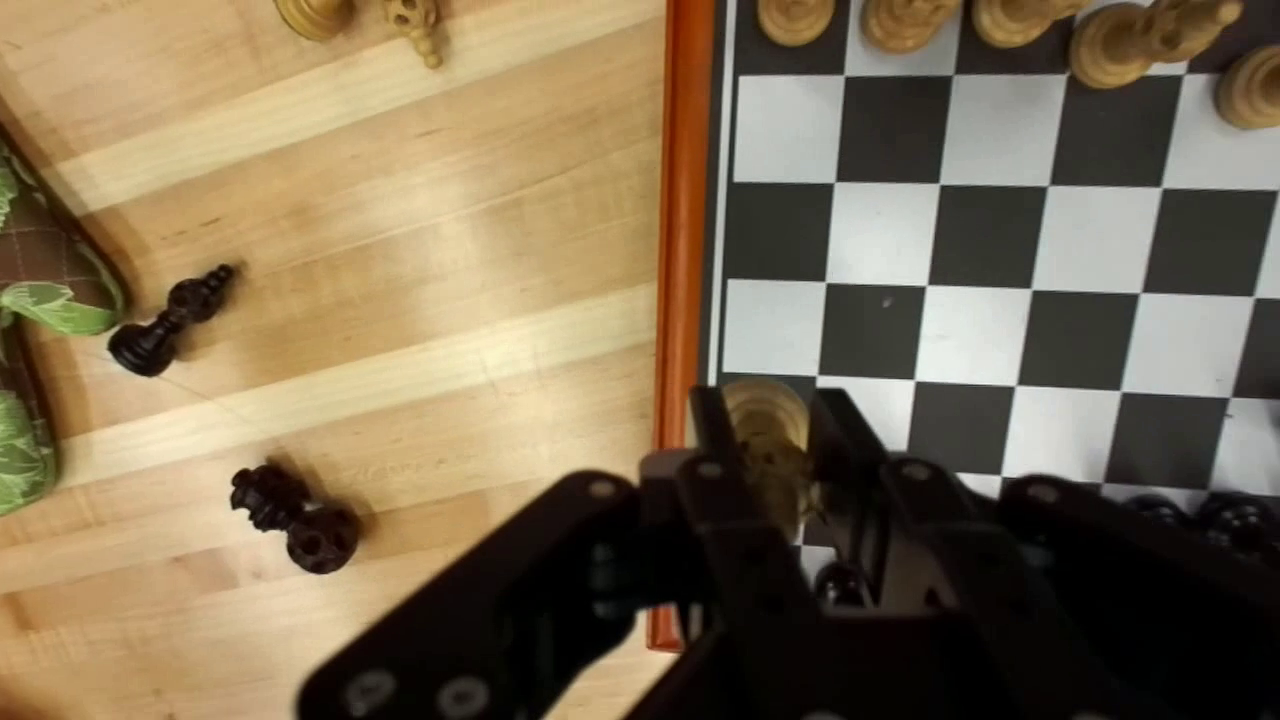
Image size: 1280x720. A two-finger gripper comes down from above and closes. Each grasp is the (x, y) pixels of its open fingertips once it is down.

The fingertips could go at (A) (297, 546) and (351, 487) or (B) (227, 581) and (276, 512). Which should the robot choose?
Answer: A

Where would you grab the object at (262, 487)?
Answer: [[275, 540], [327, 468]]

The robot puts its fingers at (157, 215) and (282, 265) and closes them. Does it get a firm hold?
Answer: No

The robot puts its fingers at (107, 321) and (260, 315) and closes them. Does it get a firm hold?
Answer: No

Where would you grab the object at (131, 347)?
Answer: [[165, 276], [221, 344]]

